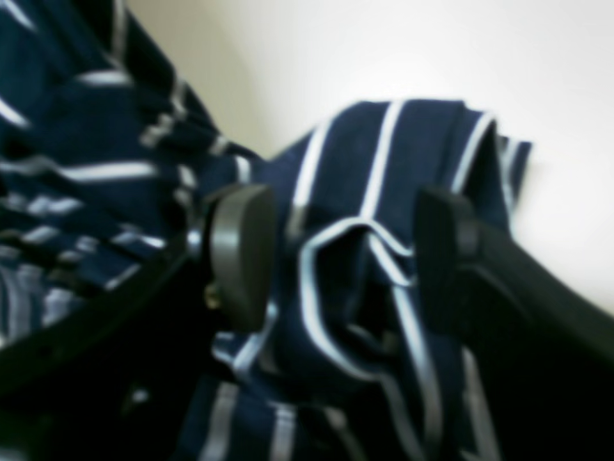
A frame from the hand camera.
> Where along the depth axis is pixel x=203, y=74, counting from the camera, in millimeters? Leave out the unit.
217
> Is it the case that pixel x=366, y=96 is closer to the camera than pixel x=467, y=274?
No
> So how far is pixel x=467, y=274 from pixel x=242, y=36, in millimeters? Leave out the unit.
201
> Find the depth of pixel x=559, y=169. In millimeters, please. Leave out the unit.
154
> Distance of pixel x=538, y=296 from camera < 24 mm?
No
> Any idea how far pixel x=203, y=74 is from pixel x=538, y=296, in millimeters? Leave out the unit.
216
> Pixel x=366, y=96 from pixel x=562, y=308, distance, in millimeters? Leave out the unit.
157
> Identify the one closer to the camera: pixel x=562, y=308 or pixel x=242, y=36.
pixel x=562, y=308
